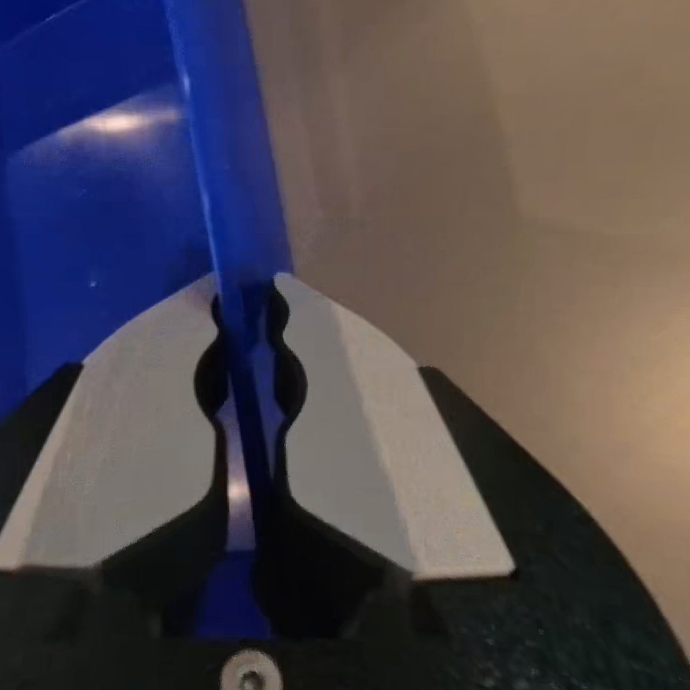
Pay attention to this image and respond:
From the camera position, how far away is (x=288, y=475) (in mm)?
76

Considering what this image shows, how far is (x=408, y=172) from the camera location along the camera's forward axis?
0.648ft

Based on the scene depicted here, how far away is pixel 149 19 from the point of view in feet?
0.695

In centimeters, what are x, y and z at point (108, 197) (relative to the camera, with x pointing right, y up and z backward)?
(-10.7, 6.6, -21.7)

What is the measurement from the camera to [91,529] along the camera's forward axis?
0.209 feet

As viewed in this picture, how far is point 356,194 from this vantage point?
0.661 ft

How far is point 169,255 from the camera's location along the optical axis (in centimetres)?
21.1

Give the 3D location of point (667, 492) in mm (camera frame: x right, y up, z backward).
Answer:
(92, -43, -184)

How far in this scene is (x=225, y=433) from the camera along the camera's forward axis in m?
0.205

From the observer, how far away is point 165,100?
0.212 meters

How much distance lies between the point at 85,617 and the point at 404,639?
3.5cm

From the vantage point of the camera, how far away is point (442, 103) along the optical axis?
0.195 metres

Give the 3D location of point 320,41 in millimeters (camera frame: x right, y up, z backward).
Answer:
(-12, 120, -203)
